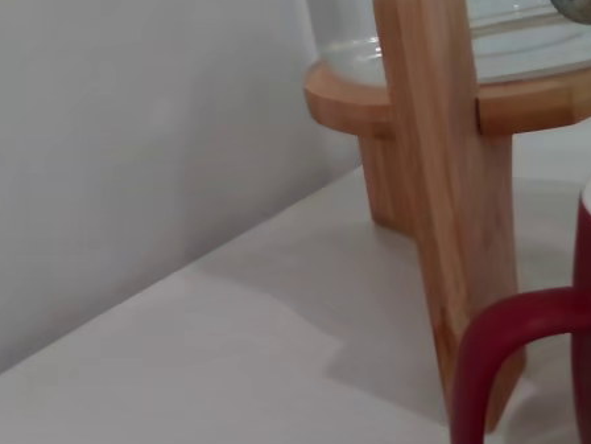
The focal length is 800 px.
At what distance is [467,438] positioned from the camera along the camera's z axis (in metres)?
0.192

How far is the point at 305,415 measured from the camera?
0.290m

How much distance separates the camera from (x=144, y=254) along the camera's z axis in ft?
1.386

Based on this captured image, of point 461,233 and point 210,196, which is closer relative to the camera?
point 461,233

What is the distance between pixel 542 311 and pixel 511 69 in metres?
0.095

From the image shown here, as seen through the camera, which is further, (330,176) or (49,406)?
(330,176)

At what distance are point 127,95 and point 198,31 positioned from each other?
0.186 feet

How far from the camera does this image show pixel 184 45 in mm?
418

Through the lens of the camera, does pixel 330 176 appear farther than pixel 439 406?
Yes

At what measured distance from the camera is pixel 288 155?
48.9 cm

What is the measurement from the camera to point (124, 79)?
39.5 centimetres

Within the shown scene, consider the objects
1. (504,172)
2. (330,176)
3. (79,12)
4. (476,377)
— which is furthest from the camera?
(330,176)

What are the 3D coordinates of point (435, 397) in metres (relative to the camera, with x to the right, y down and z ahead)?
(0.048, 0.061, 0.285)

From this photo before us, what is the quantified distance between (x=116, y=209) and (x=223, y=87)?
0.093 meters

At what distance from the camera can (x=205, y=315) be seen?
1.229ft

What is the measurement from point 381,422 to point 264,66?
0.248 metres

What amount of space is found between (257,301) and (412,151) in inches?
6.55

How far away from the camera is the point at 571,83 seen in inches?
9.27

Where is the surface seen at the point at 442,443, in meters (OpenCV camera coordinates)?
(0.047, 0.070, 0.263)

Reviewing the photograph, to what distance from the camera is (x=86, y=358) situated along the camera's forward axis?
0.360 metres

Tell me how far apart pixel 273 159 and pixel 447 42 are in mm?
263

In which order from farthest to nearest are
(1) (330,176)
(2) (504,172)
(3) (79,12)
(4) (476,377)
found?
1. (1) (330,176)
2. (3) (79,12)
3. (2) (504,172)
4. (4) (476,377)

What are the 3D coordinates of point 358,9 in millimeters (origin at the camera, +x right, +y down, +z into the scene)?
(22, -73, 275)
